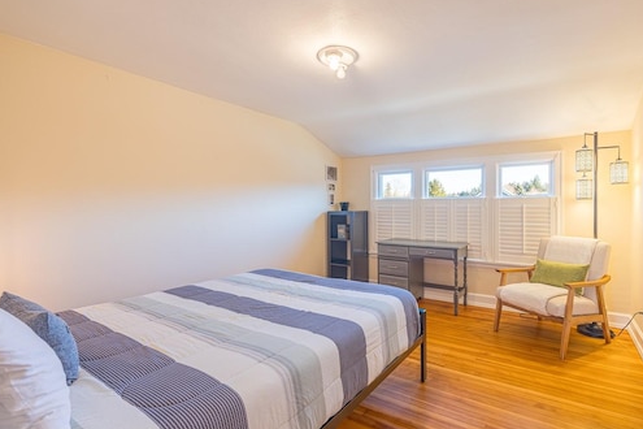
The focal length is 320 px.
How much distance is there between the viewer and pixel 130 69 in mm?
2857

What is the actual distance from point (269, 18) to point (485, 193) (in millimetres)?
3279

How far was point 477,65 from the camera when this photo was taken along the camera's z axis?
2415mm

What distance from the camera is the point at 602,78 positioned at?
2430 millimetres

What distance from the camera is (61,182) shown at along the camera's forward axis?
2.62 m

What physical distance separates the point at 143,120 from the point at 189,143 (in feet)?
1.43

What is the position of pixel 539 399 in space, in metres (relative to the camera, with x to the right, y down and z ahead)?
(1.47, 1.24, 2.04)

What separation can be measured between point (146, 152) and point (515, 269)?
380cm

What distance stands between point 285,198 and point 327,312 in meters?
2.63

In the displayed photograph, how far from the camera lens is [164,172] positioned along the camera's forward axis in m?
3.19

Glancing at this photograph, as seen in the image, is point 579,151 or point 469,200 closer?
point 579,151

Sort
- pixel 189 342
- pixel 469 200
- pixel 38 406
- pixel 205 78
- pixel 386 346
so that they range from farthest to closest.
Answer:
1. pixel 469 200
2. pixel 205 78
3. pixel 386 346
4. pixel 189 342
5. pixel 38 406

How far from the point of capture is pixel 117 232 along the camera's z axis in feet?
9.56

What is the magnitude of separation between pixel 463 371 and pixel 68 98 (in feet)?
12.1

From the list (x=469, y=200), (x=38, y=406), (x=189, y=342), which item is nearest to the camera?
(x=38, y=406)

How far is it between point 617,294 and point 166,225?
4.66 meters

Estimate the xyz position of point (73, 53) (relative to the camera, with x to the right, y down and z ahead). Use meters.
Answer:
(-1.83, -1.21, 2.61)

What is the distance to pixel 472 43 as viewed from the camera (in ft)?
6.85

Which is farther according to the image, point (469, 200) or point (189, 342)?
point (469, 200)

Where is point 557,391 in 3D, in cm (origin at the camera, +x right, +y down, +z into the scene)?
(166, 124, 211)

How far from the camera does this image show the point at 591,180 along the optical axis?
322cm

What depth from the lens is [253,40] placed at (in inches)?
89.1

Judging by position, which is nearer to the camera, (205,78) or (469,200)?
(205,78)
